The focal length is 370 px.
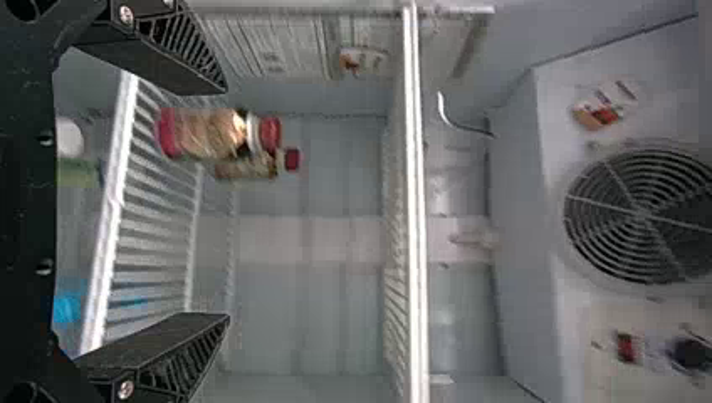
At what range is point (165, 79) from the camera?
0.15 meters

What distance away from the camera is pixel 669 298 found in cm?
39.5

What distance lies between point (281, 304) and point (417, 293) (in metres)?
0.40

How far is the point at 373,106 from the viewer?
0.67 m

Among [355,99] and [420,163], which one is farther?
[355,99]

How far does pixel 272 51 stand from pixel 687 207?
20.73 inches

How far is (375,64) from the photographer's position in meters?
0.52

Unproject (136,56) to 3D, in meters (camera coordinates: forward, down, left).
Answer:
(0.133, -0.053, 0.083)

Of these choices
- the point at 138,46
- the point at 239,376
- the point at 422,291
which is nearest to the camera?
the point at 138,46

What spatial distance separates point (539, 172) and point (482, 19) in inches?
8.43

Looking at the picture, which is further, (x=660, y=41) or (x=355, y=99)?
(x=355, y=99)

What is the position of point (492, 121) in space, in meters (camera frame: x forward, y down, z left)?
(0.674, -0.145, -0.243)

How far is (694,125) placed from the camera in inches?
16.29

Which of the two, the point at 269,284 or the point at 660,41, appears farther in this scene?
the point at 269,284

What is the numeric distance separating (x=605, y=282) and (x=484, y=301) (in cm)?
25.0

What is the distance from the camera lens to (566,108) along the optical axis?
48.9cm

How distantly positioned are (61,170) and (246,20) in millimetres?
338

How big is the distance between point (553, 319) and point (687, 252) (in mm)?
161

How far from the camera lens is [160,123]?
1.276ft

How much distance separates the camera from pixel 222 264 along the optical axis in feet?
2.08

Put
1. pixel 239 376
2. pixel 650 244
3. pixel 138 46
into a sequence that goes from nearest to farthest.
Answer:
pixel 138 46 → pixel 650 244 → pixel 239 376

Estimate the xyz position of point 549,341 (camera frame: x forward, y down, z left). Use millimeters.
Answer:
(470, 184, -244)

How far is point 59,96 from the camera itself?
2.014ft
